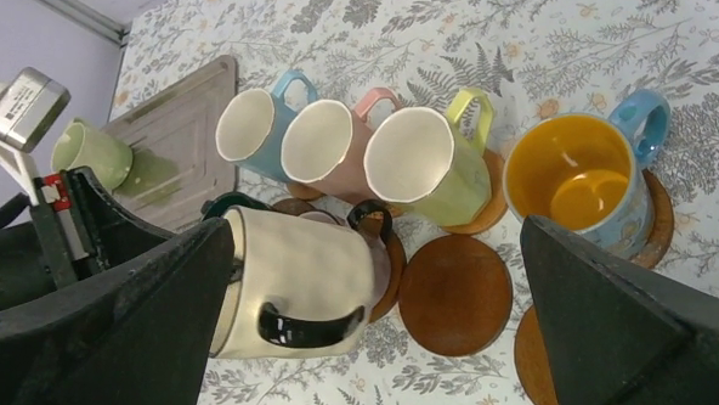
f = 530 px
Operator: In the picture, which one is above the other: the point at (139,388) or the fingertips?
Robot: The fingertips appear above the point at (139,388) in the picture.
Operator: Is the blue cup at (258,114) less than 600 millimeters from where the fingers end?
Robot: yes
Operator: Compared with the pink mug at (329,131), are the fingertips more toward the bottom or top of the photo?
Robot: The fingertips are nearer the bottom of the photo than the pink mug at (329,131).
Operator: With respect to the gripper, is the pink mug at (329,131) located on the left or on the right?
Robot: Confirmed: left.
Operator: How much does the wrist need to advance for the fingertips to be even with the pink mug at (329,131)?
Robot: Looks like 25.9 centimeters.
